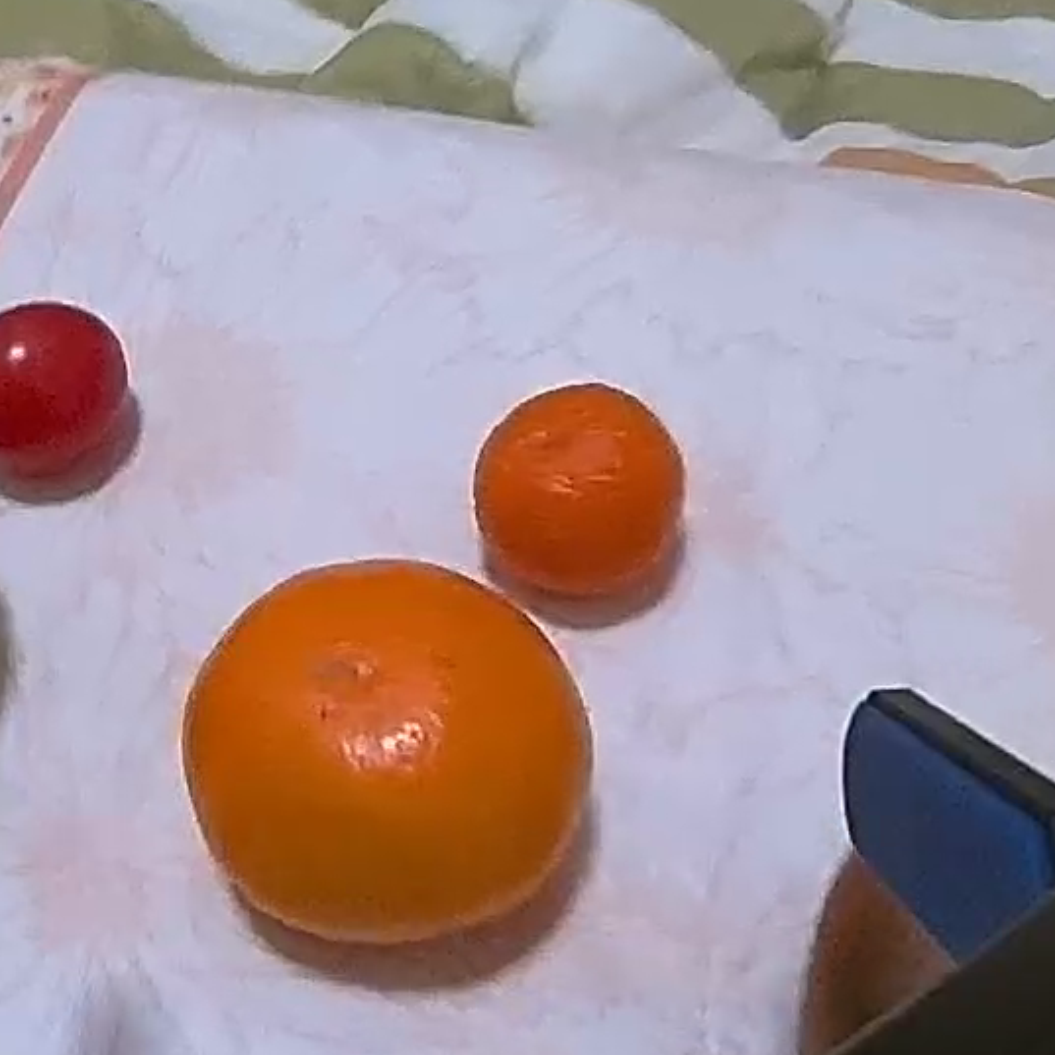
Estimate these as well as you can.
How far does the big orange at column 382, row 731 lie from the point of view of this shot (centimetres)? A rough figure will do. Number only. 19
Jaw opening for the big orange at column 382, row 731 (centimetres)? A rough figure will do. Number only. 6
